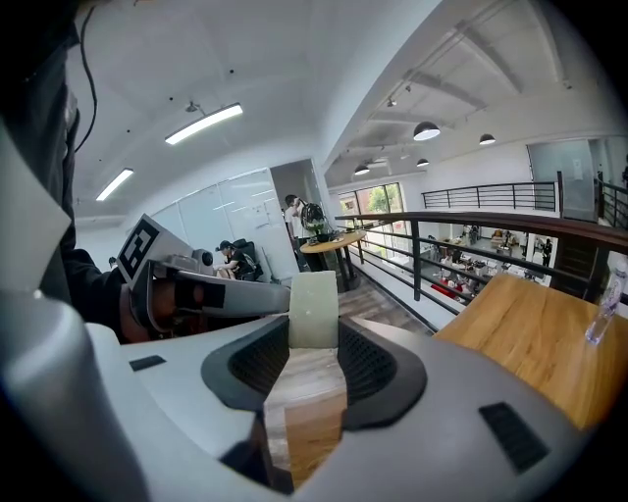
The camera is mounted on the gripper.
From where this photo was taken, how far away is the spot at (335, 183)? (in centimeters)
530.8 centimeters
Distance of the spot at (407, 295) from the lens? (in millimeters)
1420 millimeters
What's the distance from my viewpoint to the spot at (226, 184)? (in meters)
2.624 meters
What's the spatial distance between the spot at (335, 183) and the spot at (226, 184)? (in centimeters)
388.0 centimeters
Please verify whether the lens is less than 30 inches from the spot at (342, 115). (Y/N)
N
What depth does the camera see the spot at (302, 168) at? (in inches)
120.7 inches
